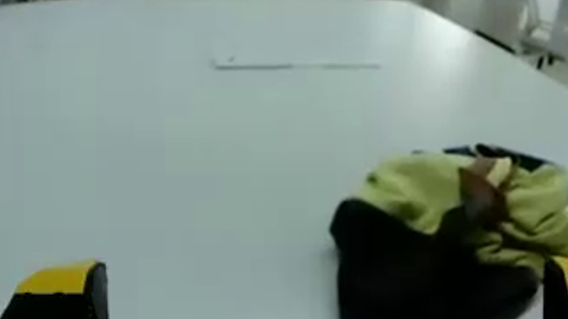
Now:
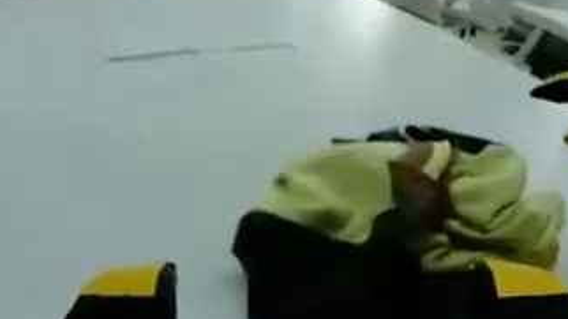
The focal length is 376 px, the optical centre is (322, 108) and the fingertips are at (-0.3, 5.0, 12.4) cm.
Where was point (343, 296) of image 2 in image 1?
[412, 272]
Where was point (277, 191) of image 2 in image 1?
[369, 185]
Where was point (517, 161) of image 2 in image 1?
[565, 179]
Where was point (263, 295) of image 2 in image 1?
[351, 267]
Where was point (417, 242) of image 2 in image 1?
[472, 237]
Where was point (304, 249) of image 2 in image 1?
[388, 233]
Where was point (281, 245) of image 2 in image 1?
[370, 228]
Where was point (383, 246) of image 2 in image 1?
[445, 238]
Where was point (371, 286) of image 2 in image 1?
[435, 269]
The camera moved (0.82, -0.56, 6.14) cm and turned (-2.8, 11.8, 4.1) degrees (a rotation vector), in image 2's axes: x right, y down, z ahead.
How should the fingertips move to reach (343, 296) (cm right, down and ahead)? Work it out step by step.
Match in image 1: (412, 272)
Lens distortion: large, but it has little effect on this depth
Without the rotation = (412, 272) rotated by (2.8, -11.8, -4.1) degrees = (342, 242)
Shift in y = 242 - 296 = -54 px
Pixels from centre = 242 - 108 = 134 px
Depth = (focal length * move down - pixels from centre * move ahead) / shift = (376 * (-0.56) - 134 * 6.14) / (-54) = (-210.56 - 822.76) / (-54) = -1033.32 / (-54) = 19.1 cm
Right of the camera: about 1.1 cm
Down from the camera: about 10.5 cm
From the fingertips = (right, down, depth) - fingertips = (1.1, 10.5, 19.1) - (-0.3, 5.0, 12.4) = (1.4, 5.5, 6.7) cm
Would closing now pinch that exact spot? no
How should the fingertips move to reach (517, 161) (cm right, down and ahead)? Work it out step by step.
Match in image 1: (565, 179)
Lens distortion: too large to triangulate
Estimated depth: about 26.2 cm
Right of the camera: about 15.1 cm
Down from the camera: about 4.1 cm
From the fingertips = (right, down, depth) - fingertips = (15.1, 4.1, 26.2) - (-0.3, 5.0, 12.4) = (15.4, -0.9, 13.8) cm
Would closing now pinch that exact spot? no
